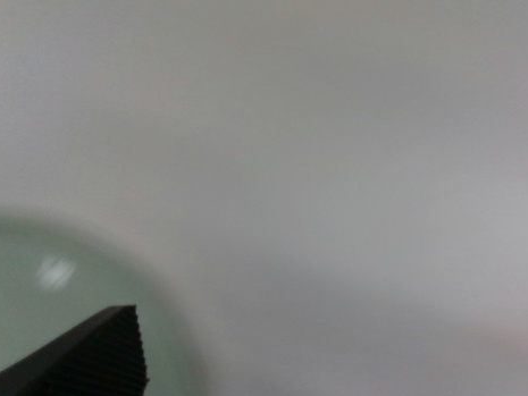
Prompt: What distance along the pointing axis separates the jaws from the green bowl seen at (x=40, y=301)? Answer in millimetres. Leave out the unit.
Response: 99

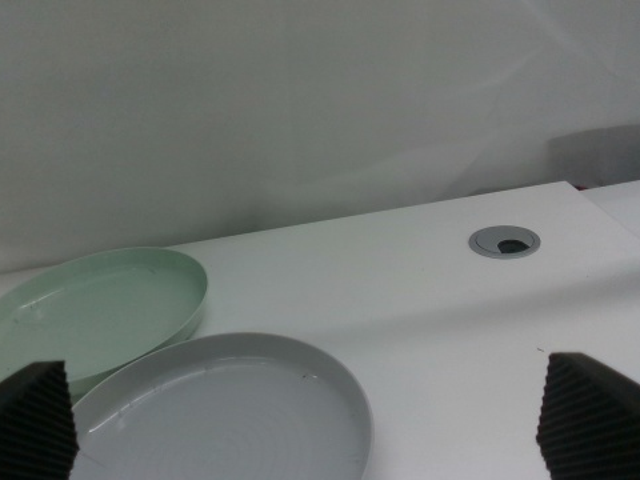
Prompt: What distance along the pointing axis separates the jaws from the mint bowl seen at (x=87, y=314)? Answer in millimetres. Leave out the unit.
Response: 358

